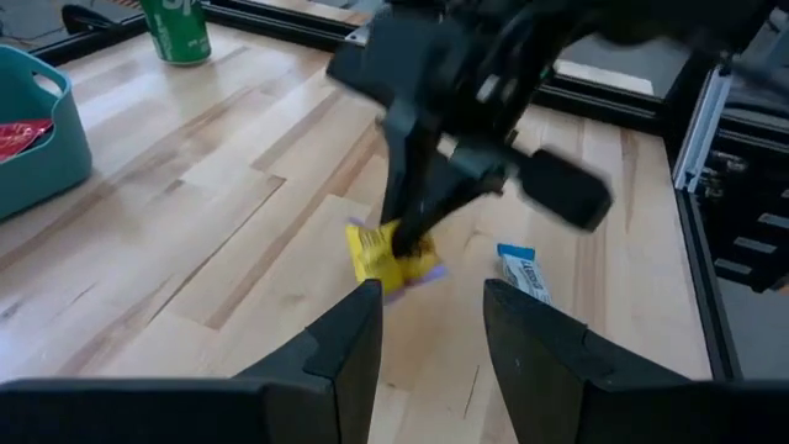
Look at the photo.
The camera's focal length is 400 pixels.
The distance between the camera and the teal bin seen at <44, 170> comes out to 12.1 in.
The lateral shift required before the jaws line up with the teal bin seen at <44, 170> is 11.2 in left.
